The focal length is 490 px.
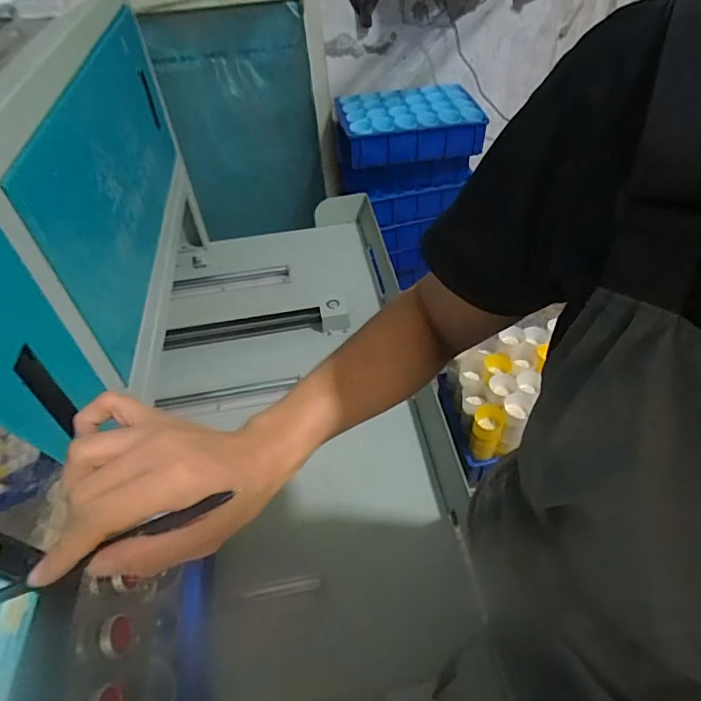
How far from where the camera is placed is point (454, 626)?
0.64m

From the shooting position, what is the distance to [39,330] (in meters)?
0.46

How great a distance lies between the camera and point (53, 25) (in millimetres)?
712

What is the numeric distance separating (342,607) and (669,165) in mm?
648

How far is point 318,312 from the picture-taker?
103.9cm

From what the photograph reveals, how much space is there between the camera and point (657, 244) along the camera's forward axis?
19.6 cm

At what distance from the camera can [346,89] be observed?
5.188ft

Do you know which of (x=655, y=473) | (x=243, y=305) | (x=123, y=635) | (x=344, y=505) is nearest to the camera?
(x=655, y=473)

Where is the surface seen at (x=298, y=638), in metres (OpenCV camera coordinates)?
(-0.067, 0.373, 0.642)

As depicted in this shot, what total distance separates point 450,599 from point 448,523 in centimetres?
12.1

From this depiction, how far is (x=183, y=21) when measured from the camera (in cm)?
130.3

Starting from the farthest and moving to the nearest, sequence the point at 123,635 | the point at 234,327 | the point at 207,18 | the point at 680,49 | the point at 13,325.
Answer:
1. the point at 207,18
2. the point at 234,327
3. the point at 13,325
4. the point at 123,635
5. the point at 680,49

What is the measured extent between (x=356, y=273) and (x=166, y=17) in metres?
0.87

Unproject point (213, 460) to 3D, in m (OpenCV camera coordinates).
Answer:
(-0.079, 0.063, 0.283)

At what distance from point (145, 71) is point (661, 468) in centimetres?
104.3

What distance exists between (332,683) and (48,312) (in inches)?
21.42

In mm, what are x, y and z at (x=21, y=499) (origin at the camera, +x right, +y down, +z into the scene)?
(-228, 103, 347)

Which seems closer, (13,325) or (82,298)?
(13,325)

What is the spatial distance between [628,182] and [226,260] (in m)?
1.09

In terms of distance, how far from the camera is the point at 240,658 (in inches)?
24.71

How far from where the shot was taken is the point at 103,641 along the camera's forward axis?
37.1cm

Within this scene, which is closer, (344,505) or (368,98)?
(344,505)

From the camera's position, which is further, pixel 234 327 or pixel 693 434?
pixel 234 327
